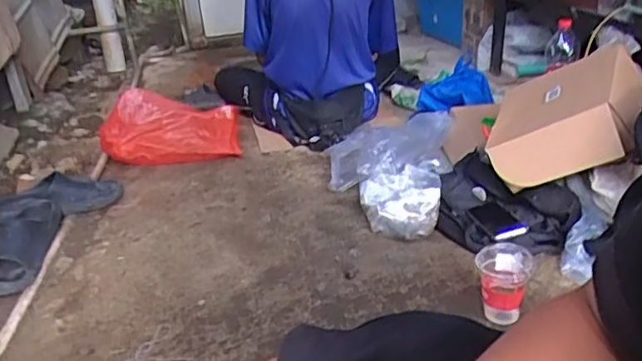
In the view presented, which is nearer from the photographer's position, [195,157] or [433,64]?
[195,157]

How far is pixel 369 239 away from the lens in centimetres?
129.2

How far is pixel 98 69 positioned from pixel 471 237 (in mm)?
1527

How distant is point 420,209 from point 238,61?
1551 millimetres

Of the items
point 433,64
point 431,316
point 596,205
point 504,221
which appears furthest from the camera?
point 433,64

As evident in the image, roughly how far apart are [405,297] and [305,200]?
48.0cm

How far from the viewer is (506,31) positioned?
7.609 feet

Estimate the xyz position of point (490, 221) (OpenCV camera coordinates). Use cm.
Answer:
(37.7, 9.2, 130.4)

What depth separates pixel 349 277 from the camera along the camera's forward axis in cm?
116.0

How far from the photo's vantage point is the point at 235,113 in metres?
2.067

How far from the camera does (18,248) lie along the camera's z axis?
1.151m

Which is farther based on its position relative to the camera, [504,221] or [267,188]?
[267,188]

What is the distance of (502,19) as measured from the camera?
2.300m

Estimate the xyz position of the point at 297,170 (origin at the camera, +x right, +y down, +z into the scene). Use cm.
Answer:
(-6.9, -2.8, 171.7)

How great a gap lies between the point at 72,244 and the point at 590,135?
1.096m

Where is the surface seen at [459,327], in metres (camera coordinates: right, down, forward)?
(0.118, 0.125, 0.498)

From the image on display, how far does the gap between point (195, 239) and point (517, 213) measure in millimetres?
731

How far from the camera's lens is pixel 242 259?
4.095 ft

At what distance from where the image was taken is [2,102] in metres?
1.491

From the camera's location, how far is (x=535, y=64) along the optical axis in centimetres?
233.9

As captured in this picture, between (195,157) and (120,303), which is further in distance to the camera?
(195,157)

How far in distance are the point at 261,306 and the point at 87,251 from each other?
44.9 centimetres

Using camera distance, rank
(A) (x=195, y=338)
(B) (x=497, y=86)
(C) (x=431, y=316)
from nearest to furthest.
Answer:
(C) (x=431, y=316) < (A) (x=195, y=338) < (B) (x=497, y=86)
